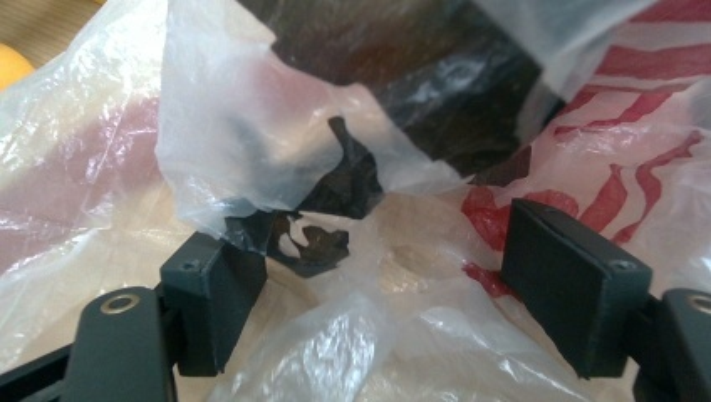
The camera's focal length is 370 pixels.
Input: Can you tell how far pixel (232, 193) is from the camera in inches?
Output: Around 2.7 inches.
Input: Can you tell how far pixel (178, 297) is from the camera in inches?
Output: Around 2.7 inches.
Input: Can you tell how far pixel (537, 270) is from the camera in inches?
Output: Around 3.4 inches.
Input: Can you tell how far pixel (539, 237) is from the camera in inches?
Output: Around 3.3 inches.
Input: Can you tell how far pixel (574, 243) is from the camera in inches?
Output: Around 3.0 inches.
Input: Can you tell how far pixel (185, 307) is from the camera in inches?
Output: Around 2.7 inches.
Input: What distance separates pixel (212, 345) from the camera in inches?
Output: 2.8 inches, roughly.
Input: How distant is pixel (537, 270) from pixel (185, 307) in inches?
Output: I get 3.0 inches.
